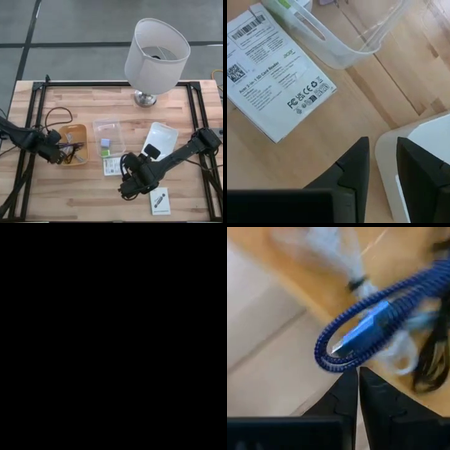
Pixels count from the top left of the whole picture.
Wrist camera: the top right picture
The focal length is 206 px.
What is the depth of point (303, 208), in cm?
3.6
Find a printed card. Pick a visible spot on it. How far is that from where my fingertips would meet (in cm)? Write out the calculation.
Where the fingertips would meet: pixel (388, 149), depth ≈ 10.9 cm
Printed card: pixel (262, 70), depth ≈ 19.9 cm
Forward = object depth − fingertip depth = 19.9 − 10.9 = 9.0 cm
Right of the fingertips ≈ -11.4 cm
Down from the fingertips ≈ -6.1 cm
Total distance = √(forward² + right² + down²) = √(9.0² + (-11.4)² + (-6.1)²) = 15.8 cm
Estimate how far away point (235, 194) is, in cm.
3.5
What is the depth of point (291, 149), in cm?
21.8
